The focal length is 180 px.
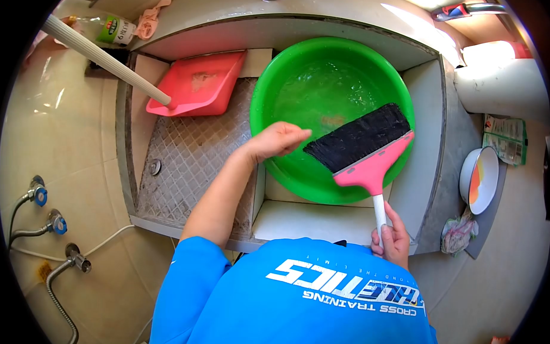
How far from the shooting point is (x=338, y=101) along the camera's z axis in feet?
1.355

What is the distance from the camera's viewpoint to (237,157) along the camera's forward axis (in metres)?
0.302

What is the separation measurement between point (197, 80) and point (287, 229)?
0.456 m

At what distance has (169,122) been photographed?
44.4 cm

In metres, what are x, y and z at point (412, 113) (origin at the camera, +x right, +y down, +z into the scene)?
(0.319, -0.139, 0.323)

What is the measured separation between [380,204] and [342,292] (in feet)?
0.617

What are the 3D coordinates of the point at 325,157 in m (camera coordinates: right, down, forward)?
(0.090, -0.027, 0.317)

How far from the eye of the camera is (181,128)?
43.7cm

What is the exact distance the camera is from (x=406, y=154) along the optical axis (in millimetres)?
351

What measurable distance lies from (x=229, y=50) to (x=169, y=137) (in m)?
0.294

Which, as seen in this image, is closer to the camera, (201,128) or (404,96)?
(404,96)

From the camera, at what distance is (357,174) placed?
0.953ft

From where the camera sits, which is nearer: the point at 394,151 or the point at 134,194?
the point at 394,151

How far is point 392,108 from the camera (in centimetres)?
30.0

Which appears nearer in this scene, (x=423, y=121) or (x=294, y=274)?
(x=294, y=274)

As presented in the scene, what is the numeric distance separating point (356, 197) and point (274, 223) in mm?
203

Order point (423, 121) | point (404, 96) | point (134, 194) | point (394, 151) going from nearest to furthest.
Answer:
point (394, 151), point (404, 96), point (423, 121), point (134, 194)

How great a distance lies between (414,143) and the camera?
373mm

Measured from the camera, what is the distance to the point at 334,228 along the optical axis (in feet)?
1.359

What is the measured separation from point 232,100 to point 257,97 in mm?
114

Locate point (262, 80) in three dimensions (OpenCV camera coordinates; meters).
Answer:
(-0.026, -0.190, 0.349)

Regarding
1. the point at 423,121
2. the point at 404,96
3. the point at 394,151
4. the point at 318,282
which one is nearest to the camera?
the point at 318,282

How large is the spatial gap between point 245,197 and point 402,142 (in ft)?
1.095
